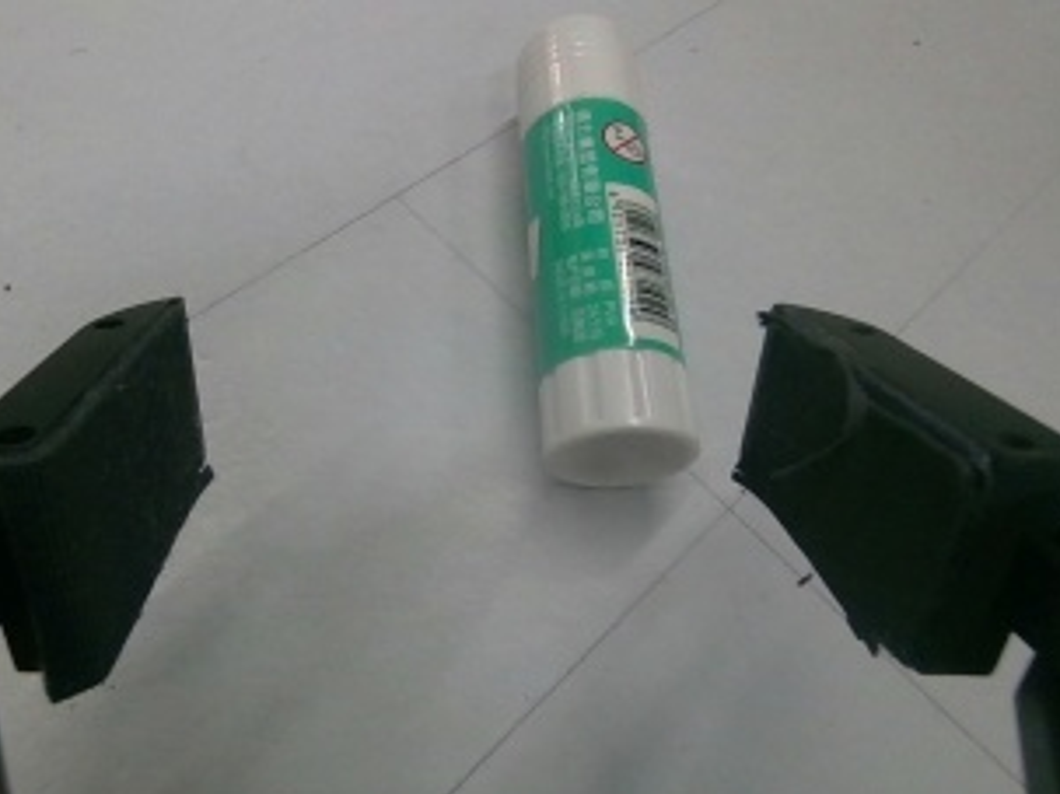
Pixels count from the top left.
How wide does the hand have to open to take the green label at pixel (599, 271)? Round it.
around 0.02 m
